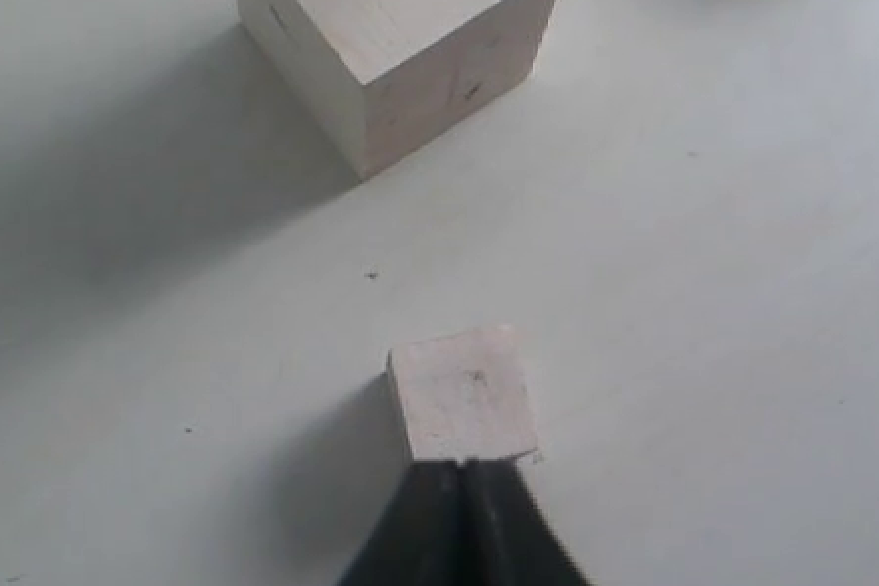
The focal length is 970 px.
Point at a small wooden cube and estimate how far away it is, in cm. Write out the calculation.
Pixel: (460, 396)
Edges: (400, 413), (524, 388)
Span in pixels = √((524 − 400)² + (413 − 388)²) = 126 px
Physical span ≈ 3.9 cm
Distance from the camera = focal length × physical span / span in pixels = 970 × 3.9 / 126 = 30.0 cm
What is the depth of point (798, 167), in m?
0.374
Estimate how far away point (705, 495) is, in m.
0.335
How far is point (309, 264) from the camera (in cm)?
34.5
